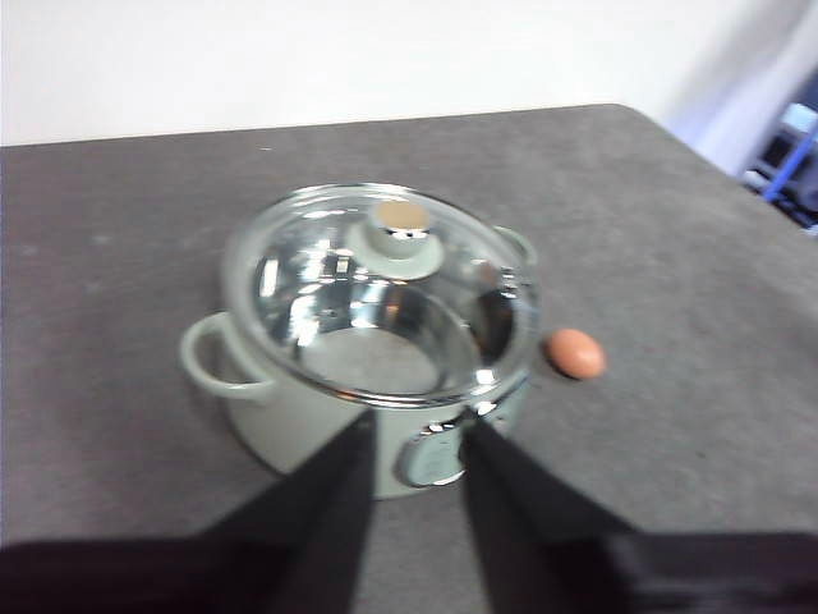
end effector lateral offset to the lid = 3.7 centimetres left
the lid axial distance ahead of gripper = 39.4 centimetres
